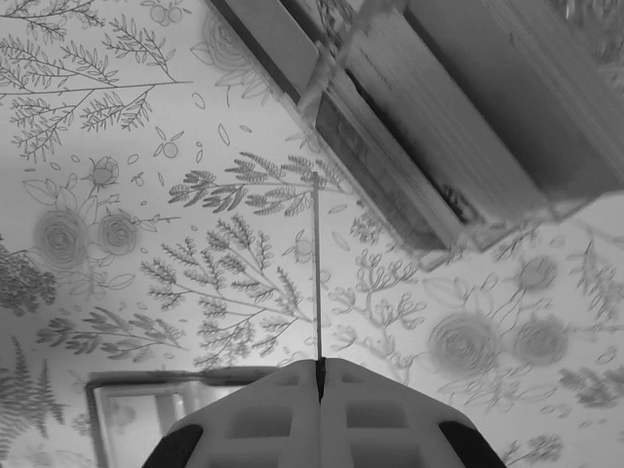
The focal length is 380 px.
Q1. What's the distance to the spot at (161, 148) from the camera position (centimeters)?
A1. about 22.8 centimeters

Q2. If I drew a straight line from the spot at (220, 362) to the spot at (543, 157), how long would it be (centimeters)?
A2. about 21.0 centimeters

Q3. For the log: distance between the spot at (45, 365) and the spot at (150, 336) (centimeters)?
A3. about 8.6 centimeters

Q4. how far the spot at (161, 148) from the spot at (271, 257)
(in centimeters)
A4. about 9.4 centimeters

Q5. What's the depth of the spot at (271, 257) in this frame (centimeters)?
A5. about 22.8 centimeters

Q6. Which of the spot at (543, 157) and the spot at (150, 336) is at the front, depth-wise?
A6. the spot at (543, 157)

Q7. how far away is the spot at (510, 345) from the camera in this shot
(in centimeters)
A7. about 21.4 centimeters

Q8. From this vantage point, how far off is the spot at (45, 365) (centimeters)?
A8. about 26.4 centimeters

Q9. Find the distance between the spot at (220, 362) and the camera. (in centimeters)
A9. about 24.3 centimeters

